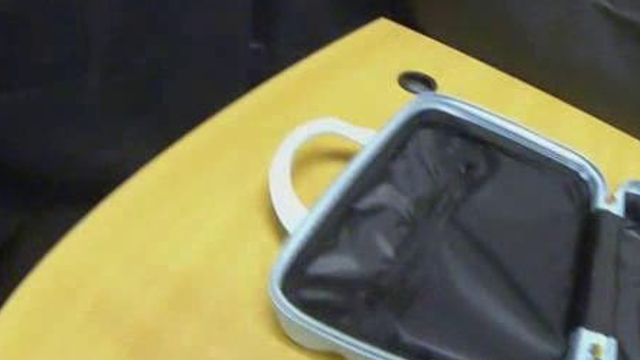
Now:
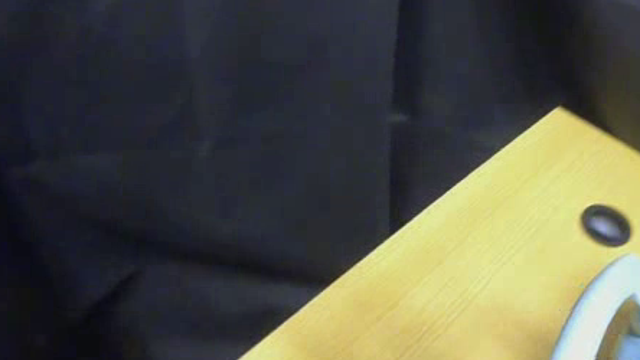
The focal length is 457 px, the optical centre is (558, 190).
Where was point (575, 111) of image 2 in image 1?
[395, 18]
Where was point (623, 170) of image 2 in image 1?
[427, 59]
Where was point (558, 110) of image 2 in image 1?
[381, 18]
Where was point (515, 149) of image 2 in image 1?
[348, 42]
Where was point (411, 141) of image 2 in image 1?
[264, 65]
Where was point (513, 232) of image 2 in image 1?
[347, 87]
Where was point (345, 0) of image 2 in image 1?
out of view
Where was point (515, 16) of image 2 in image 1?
out of view
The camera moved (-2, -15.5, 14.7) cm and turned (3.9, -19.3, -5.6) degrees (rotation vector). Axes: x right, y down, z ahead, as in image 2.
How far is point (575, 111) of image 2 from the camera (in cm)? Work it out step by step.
Match in image 1: (395, 18)
Lens distortion: too large to triangulate
Depth ≈ 54.7 cm
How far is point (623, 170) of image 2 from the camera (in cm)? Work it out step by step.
Match in image 1: (427, 59)
Lens distortion: too large to triangulate
Depth ≈ 49.4 cm
